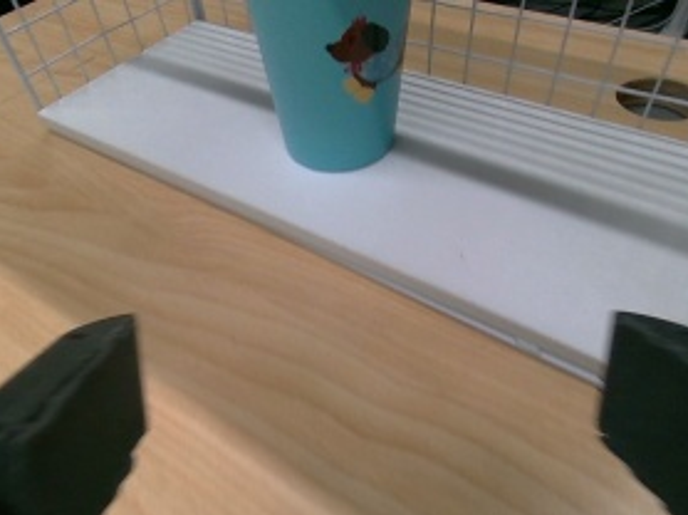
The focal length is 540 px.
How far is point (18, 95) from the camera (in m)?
0.399
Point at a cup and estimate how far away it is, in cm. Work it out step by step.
Pixel: (332, 75)
Endpoints: (270, 86), (399, 86)
Apparent span = 399 - 270 = 129 px
Physical span ≈ 6.6 cm
Depth = focal length · physical span / apparent span = 540 · 6.6 / 129 = 27.6 cm
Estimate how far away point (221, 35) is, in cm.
42.7
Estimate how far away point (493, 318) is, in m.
0.226
